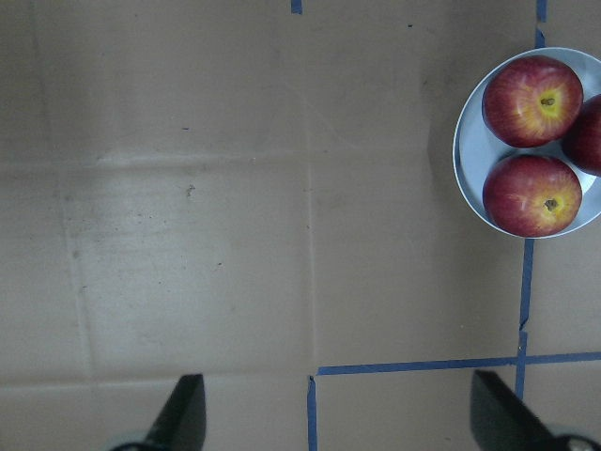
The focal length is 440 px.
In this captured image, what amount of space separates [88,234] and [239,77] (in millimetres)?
221

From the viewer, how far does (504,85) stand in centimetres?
37.1

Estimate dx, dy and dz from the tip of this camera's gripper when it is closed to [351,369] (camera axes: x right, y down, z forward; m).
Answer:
(0.043, 0.101, 0.325)

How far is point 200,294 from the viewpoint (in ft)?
1.519

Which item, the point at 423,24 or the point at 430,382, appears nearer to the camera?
the point at 423,24

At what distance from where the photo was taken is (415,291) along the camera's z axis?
468 millimetres

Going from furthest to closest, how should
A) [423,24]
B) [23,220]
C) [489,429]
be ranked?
[23,220] → [423,24] → [489,429]

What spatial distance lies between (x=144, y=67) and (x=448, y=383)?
0.463 meters

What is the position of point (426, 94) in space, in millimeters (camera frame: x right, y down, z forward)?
(123, -130, 428)

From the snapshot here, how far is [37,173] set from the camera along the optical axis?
1.421 ft

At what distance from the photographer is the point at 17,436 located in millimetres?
490

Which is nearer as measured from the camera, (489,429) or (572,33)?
(489,429)

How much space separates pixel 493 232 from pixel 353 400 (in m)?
0.241

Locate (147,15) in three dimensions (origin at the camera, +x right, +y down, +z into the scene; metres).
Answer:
(-0.144, -0.198, 0.407)

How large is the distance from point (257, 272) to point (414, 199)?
0.179m

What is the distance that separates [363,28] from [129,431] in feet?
1.635

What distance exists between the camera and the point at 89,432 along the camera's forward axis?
492mm

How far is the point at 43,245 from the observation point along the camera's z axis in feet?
1.470

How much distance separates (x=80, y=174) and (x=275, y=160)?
0.195 m

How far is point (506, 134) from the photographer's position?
0.386 m

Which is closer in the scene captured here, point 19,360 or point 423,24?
point 423,24

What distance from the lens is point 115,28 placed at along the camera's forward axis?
0.408m

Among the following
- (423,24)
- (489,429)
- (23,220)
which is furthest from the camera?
(23,220)

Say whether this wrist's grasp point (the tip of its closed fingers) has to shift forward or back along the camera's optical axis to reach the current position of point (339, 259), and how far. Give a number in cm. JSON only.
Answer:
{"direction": "forward", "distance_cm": 29.9}

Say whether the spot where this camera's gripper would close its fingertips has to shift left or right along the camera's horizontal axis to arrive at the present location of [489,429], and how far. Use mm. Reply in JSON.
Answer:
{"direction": "right", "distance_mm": 44}

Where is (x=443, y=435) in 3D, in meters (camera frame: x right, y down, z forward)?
(0.165, 0.242, 0.505)

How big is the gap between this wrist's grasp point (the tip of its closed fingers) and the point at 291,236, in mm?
297
